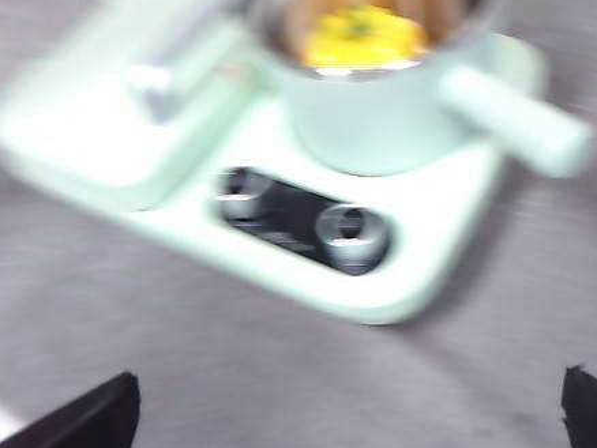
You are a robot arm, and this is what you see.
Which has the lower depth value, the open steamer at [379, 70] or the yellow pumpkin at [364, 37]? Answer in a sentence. Looking at the open steamer at [379, 70] and the yellow pumpkin at [364, 37], the camera sits closer to the open steamer.
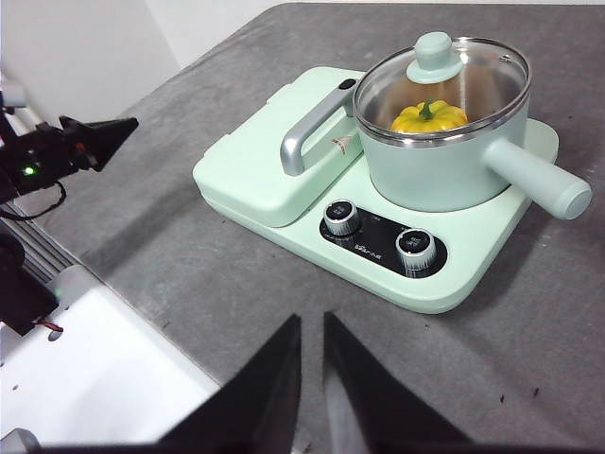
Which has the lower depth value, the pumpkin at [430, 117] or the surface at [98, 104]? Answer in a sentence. Looking at the pumpkin at [430, 117] and the surface at [98, 104], the camera sits closer to the pumpkin at [430, 117].
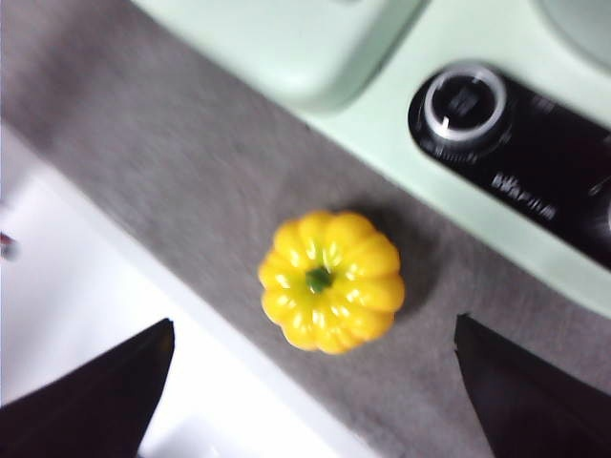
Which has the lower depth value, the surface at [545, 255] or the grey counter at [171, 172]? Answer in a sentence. Looking at the surface at [545, 255] and the grey counter at [171, 172], the camera sits closer to the surface at [545, 255].
